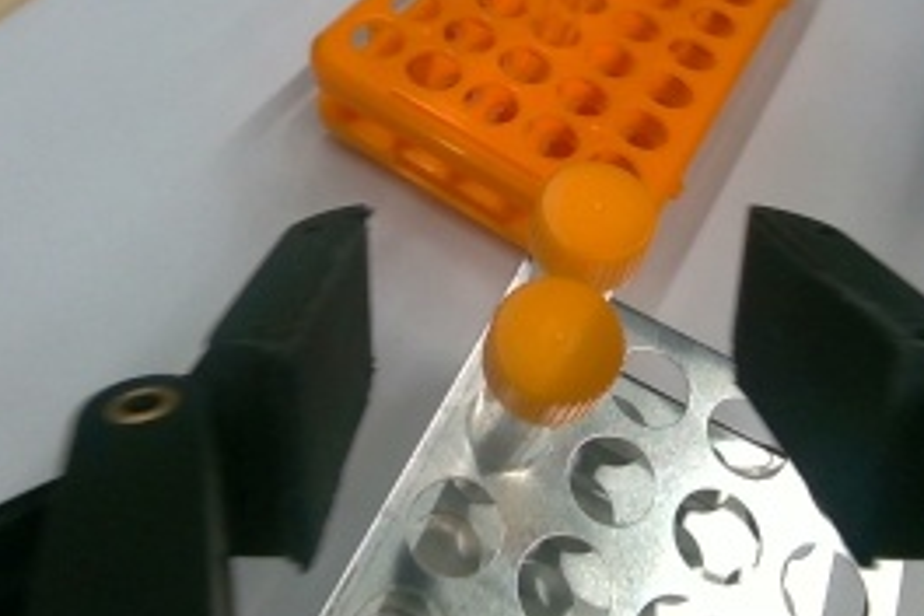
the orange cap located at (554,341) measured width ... 2.2 cm
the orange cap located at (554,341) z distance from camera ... 11.3 cm
